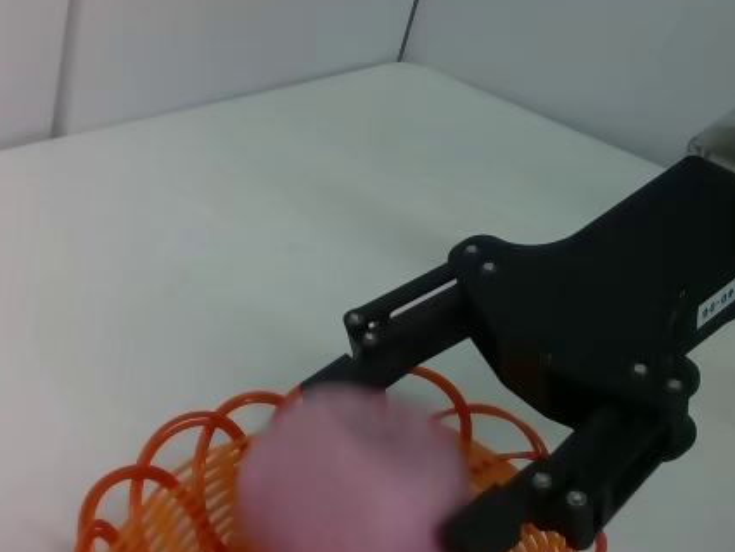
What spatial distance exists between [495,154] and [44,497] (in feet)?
1.509

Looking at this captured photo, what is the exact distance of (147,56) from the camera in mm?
578

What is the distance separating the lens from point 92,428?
35.5 cm

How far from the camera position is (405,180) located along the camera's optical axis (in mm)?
629

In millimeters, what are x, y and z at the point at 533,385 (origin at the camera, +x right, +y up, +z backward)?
(40, -26, -250)

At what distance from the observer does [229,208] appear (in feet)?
1.742

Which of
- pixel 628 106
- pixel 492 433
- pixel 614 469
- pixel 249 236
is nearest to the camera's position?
pixel 614 469

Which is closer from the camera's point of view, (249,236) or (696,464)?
(696,464)

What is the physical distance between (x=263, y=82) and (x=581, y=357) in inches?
19.21

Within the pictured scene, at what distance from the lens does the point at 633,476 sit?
236 mm

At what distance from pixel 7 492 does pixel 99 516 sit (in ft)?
0.091

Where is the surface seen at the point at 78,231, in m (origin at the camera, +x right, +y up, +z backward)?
(-0.126, 0.019, -0.469)

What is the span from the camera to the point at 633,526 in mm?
384

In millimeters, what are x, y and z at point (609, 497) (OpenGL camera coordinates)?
(53, -49, -228)

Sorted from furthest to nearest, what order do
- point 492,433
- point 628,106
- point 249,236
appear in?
point 628,106, point 249,236, point 492,433

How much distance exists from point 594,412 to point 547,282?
3.7 centimetres

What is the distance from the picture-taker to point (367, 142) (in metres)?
0.668

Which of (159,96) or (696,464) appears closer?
(696,464)

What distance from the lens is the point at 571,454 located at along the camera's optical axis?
0.750ft

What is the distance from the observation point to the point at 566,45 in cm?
80.8

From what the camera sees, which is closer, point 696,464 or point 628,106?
point 696,464

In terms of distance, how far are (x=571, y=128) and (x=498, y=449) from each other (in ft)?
1.534

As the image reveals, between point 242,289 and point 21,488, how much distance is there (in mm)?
160
